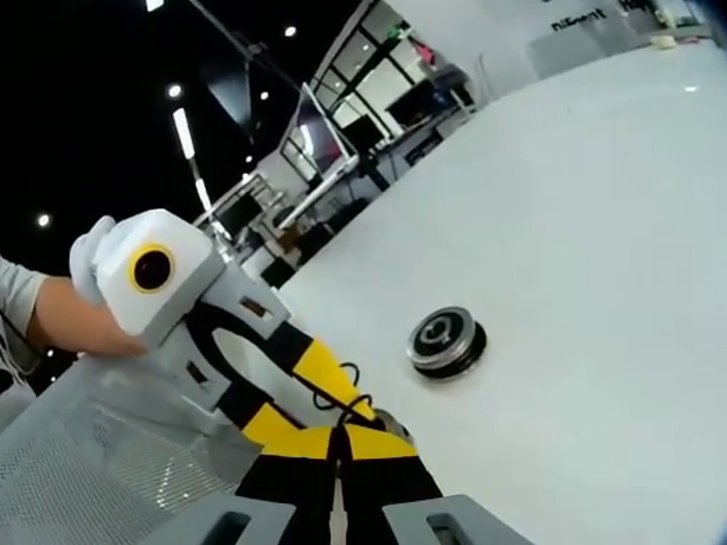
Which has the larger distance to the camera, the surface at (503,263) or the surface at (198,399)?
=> surface at (503,263)
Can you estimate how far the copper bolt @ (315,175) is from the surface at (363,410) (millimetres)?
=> Not in frame.
